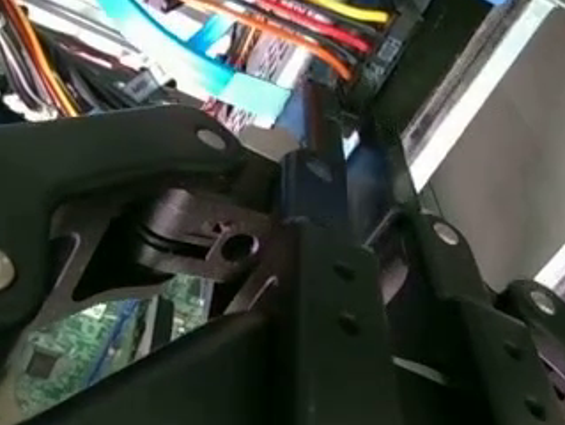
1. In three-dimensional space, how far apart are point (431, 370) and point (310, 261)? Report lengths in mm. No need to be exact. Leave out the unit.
25
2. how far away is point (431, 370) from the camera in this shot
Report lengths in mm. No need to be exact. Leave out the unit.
101
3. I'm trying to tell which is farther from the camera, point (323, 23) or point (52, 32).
point (52, 32)
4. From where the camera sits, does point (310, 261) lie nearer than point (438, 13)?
yes
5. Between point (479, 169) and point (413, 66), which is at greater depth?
point (479, 169)
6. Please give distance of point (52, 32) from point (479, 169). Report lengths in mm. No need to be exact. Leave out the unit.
186
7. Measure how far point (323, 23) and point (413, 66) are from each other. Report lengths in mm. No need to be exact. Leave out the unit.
25
